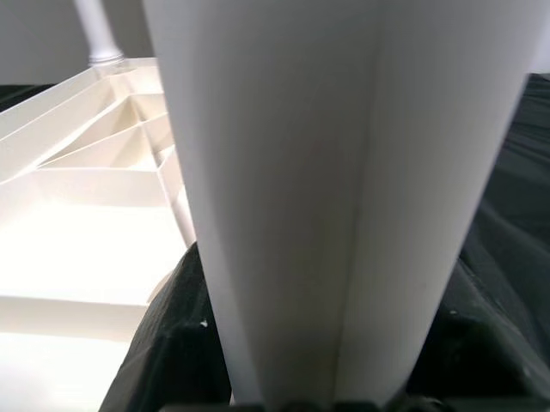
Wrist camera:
What's the z-distance of the spot at (x=381, y=118) from the camera? Measure in m.
0.044 meters

need distance the spot at (x=271, y=102) to the spot at (x=411, y=384)
Measure in m.
0.056 meters

From where this photo was taken, how far away is the spot at (x=271, y=102)? Measure in m.
0.044 meters

